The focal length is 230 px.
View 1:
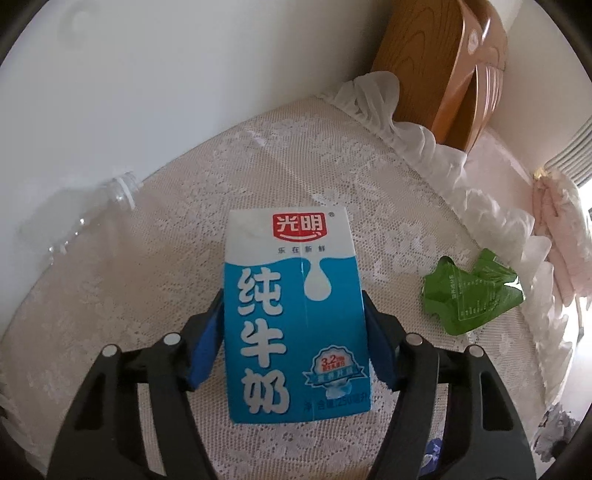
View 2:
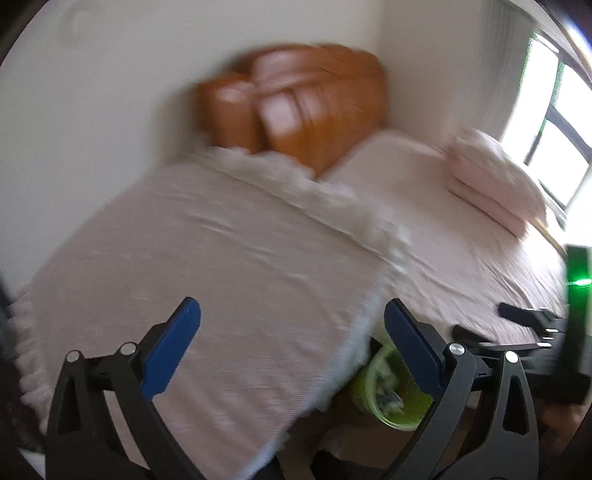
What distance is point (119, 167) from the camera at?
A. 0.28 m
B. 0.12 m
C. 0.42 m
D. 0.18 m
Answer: C.
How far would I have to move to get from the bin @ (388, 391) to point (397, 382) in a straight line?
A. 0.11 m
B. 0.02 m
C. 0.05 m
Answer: C.
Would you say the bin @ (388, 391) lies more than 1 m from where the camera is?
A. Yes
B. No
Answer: B.
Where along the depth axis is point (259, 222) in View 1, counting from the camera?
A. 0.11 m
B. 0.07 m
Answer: A.
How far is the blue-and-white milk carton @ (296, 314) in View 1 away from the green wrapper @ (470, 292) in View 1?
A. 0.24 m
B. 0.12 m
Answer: B.
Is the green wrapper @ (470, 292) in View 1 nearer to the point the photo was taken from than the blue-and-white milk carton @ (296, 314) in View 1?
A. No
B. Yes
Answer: A.
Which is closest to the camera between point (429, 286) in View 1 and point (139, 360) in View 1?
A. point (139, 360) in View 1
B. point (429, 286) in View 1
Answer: A.
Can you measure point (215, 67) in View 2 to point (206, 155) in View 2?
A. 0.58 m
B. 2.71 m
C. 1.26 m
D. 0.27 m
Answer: D.
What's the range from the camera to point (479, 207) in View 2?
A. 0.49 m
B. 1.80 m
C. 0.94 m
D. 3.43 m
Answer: C.
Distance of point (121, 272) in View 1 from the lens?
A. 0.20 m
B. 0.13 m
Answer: B.
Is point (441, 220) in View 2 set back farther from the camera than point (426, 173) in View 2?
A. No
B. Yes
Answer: A.
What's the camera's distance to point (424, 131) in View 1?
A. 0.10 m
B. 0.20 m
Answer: B.
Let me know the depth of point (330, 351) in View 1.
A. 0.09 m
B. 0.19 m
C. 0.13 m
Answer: A.
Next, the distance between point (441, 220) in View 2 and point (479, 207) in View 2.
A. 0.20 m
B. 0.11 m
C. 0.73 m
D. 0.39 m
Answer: D.
